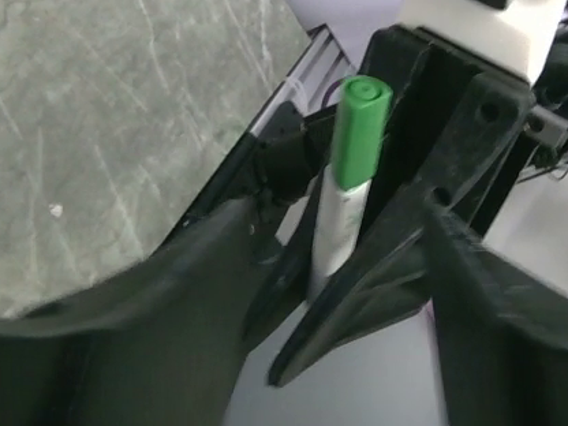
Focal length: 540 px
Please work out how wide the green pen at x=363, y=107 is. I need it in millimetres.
Something like 13 mm.
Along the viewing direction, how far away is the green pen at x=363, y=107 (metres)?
0.13 m.
